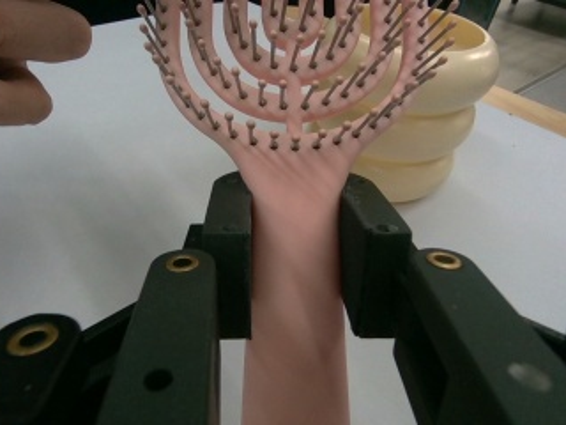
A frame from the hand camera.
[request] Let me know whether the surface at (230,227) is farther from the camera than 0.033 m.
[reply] Yes.
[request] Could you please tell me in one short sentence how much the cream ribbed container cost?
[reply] I'm afraid the photo doesn't show what it cost.
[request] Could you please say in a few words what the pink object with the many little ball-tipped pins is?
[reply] A hairbrush
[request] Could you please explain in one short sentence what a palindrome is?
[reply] A palindrome is a word or phrase that reads the same forwards and backwards.
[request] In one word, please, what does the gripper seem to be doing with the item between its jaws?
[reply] Grasping
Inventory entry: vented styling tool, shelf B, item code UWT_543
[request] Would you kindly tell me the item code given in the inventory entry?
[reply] UWT_543
